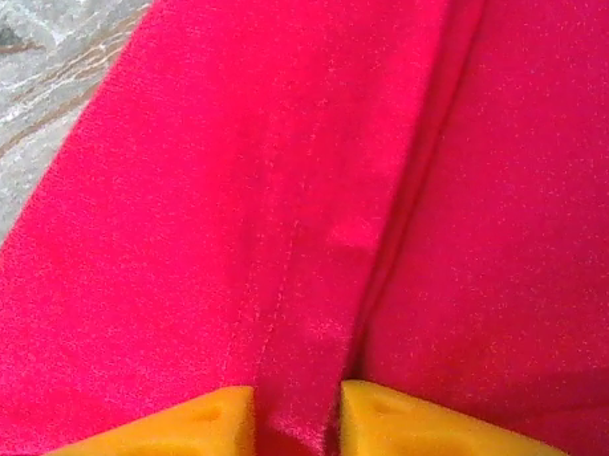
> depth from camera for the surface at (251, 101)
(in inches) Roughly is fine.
4 in
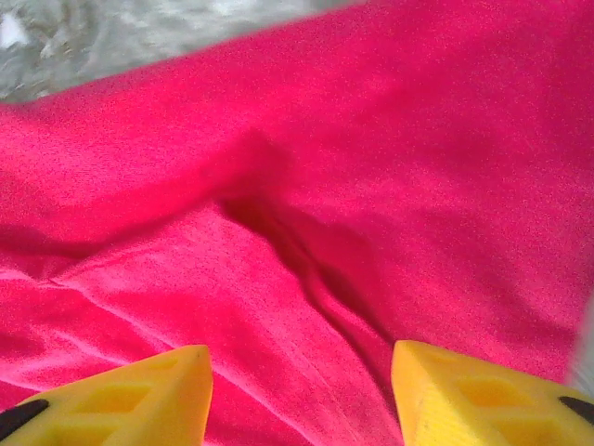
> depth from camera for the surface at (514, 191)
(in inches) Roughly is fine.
5 in
